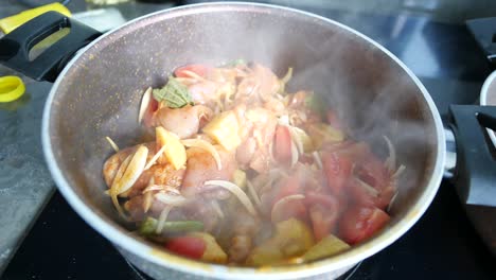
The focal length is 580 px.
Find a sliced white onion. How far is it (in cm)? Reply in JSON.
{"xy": [113, 189], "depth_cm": 36.7}
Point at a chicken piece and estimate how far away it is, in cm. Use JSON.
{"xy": [145, 177], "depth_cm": 37.5}
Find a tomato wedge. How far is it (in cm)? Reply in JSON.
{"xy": [374, 182], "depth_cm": 37.8}
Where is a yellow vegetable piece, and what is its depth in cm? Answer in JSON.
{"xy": [283, 244], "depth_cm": 33.3}
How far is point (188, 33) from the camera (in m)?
0.43
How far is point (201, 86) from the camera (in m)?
0.43
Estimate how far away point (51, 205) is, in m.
0.38
